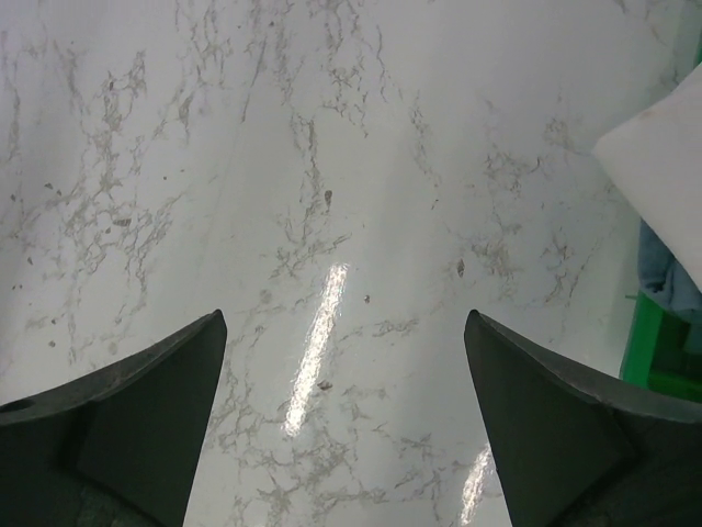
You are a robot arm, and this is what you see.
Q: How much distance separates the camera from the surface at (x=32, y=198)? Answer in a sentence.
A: Its depth is about 507 mm.
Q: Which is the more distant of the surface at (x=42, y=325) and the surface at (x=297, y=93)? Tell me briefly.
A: The surface at (x=42, y=325), by depth.
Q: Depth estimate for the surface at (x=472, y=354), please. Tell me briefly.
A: Somewhere near 145 mm.
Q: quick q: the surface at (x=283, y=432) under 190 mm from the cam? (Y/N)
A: N.
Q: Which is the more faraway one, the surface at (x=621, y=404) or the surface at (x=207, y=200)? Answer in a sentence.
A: The surface at (x=207, y=200) sits farther back.
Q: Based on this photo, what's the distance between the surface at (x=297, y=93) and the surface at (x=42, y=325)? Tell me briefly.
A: About 395 mm apart.
